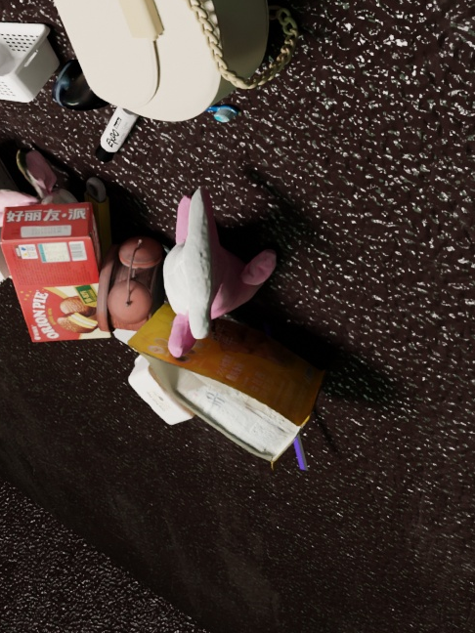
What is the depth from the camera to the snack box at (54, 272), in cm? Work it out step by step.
Opposite edges: (52, 203), (52, 341)
True size across the view: about 18.2 cm
Apparent size = 341 - 203 = 138 px
Focal length: about 900 px
Depth = focal length * true size / apparent size = 900 * 18.2 / 138 = 118.7 cm
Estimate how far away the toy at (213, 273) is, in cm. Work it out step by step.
Opposite edges: (271, 249), (174, 357)
True size across the view: about 16.3 cm
Apparent size = sqrt((271 - 174)^2 + (357 - 249)^2) = 145 px
Depth = focal length * true size / apparent size = 900 * 16.3 / 145 = 101.2 cm
